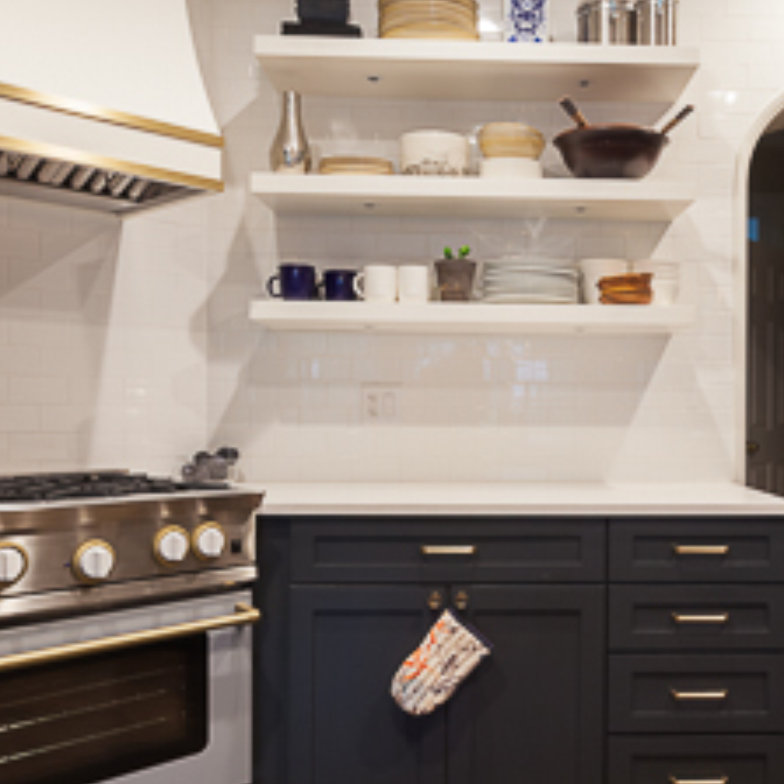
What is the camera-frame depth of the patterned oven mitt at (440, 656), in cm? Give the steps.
Opposite edges: (470, 628), (399, 708)
Actual span across the line of sight ≈ 26.1 cm
Span in the image = √((470 − 399)² + (708 − 628)²) = 107 px
Focal length ≈ 1000 px
Depth = focal length × actual span / span in the image = 1000 × 26.1 / 107 = 243.9 cm
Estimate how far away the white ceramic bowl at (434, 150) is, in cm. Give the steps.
Opposite edges: (399, 151), (468, 153)
Actual span across the line of sight ≈ 19.9 cm
Span in the image = √((468 − 399)² + (153 − 151)²) = 69 px
Depth = focal length × actual span / span in the image = 1000 × 19.9 / 69 = 288.4 cm
